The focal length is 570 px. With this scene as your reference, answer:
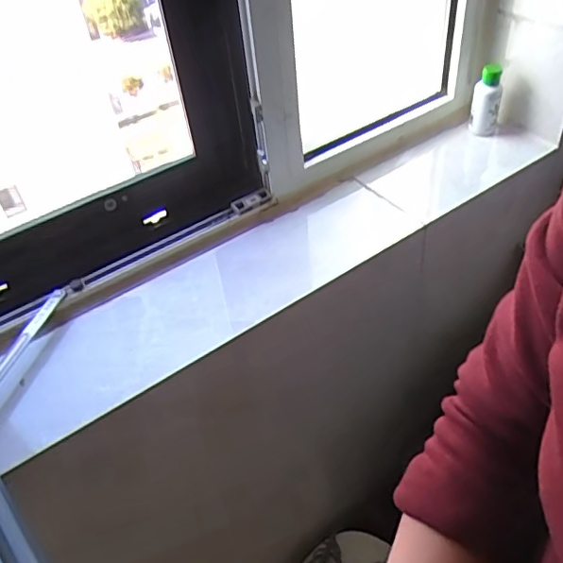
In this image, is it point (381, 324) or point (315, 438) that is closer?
point (381, 324)

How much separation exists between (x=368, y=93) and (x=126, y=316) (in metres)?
0.424

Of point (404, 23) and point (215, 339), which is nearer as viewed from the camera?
point (215, 339)

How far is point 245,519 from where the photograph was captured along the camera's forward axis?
835 mm

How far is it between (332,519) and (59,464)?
21.46 inches

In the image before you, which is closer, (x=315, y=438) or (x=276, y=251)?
(x=276, y=251)

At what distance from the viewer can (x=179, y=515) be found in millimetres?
759

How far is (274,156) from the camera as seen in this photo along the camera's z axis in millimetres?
667

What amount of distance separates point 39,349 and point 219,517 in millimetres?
386

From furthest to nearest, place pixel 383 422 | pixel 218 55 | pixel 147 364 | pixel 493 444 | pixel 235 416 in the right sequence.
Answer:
1. pixel 383 422
2. pixel 235 416
3. pixel 218 55
4. pixel 147 364
5. pixel 493 444

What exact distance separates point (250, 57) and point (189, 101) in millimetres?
104

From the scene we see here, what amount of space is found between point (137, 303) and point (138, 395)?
0.122 m

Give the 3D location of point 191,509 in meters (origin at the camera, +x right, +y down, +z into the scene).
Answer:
(-0.122, 0.308, 0.765)

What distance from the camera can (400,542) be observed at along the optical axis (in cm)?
38.9

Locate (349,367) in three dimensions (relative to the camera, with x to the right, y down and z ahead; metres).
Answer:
(0.091, 0.116, 0.758)

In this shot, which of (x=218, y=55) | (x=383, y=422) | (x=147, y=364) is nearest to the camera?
(x=147, y=364)

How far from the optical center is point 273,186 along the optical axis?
0.682 metres

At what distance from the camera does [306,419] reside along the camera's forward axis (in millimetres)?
788

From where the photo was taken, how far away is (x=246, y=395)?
669 millimetres

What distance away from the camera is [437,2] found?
0.730m

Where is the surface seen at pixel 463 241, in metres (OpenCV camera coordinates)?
(0.234, -0.052, 0.727)

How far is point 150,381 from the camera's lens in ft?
1.744

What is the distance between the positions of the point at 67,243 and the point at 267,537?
54.8 cm
